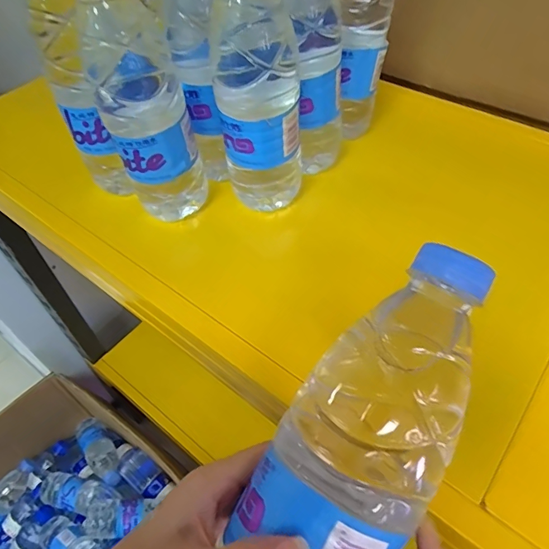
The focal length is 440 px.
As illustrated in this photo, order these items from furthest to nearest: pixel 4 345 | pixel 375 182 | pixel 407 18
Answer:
1. pixel 4 345
2. pixel 407 18
3. pixel 375 182

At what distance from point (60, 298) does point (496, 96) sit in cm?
94.3

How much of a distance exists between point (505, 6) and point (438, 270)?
1.371ft

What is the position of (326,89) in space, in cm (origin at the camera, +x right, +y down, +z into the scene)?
(4.3, -15.7, 37.7)

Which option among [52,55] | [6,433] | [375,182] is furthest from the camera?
[6,433]

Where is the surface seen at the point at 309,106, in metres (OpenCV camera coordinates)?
(0.029, -0.144, 0.381)

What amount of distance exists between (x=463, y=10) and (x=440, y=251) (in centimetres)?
41.2

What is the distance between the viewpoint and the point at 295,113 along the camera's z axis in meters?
0.345

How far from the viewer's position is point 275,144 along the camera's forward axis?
1.143 feet

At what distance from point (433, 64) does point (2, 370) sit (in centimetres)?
148.0

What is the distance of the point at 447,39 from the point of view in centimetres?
49.4

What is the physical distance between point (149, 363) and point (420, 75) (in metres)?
0.824

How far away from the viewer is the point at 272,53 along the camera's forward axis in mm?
330

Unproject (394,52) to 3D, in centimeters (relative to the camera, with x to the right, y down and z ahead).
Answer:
(13.9, -26.0, 52.4)

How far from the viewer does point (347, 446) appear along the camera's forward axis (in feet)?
0.574

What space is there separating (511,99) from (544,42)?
0.191ft

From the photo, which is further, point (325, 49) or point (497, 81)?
point (497, 81)

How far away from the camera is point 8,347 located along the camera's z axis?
4.590ft

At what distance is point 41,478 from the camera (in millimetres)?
944

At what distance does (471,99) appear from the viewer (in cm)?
51.7

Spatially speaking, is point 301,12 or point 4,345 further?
point 4,345

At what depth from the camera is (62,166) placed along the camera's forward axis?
858mm

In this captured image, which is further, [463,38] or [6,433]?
[6,433]
